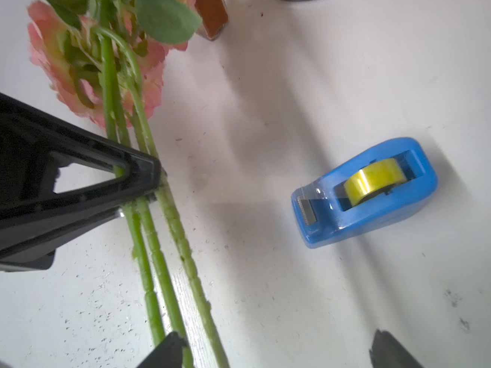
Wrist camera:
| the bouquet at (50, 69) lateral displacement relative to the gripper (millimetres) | 137 to the left |
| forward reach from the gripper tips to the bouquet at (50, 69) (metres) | 0.102 |
